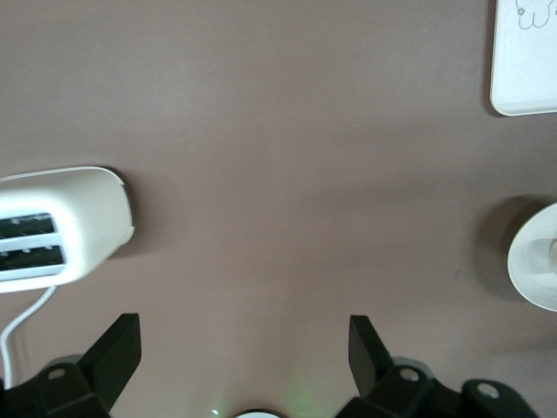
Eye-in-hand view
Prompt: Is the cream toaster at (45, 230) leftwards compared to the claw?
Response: Yes.

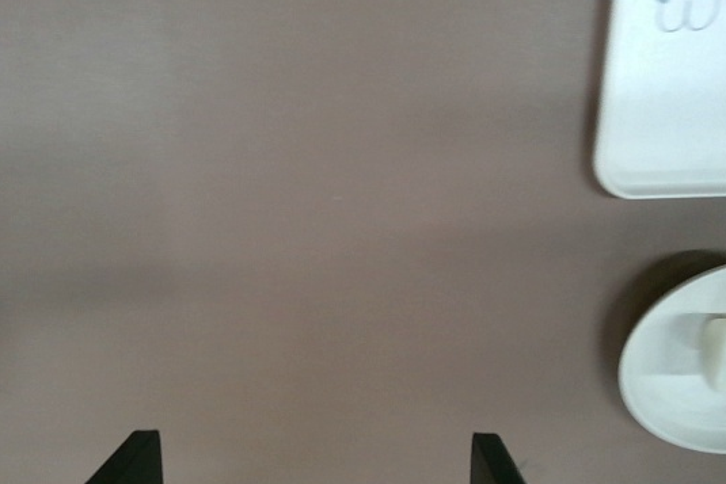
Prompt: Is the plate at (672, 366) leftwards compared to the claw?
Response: No.

